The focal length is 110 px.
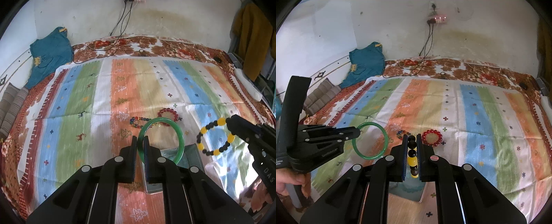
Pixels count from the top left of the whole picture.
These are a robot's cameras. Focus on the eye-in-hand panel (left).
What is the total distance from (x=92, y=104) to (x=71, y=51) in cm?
64.3

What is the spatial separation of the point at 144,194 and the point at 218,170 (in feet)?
0.773

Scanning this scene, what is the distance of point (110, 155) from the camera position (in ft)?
0.860

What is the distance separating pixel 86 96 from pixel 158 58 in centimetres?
52.5

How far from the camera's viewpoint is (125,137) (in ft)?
0.999

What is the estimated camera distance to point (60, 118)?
31.6 cm

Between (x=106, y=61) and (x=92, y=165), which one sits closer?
(x=92, y=165)

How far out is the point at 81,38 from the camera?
2.238 feet

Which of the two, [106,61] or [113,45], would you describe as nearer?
[106,61]

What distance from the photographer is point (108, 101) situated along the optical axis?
0.382 m

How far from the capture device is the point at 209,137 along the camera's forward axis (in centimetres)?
31.0

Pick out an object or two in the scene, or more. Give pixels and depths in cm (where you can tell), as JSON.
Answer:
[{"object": "teal garment", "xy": [50, 53]}, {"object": "small teal-lined box", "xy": [191, 155], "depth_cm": 23.8}, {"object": "striped cloth", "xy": [86, 103], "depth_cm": 36.6}, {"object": "green bangle", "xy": [179, 137]}, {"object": "bead bracelet", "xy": [215, 135]}, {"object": "floral bedspread", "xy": [148, 45], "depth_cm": 71.5}]

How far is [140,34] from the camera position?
0.744 m

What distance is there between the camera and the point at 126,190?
20.7cm

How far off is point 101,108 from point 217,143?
17.09 inches

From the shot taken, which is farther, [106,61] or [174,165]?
[106,61]

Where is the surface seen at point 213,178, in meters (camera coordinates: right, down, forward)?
(0.221, 0.193, 0.214)

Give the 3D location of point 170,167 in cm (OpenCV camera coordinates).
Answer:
(2.3, 4.0, 6.9)
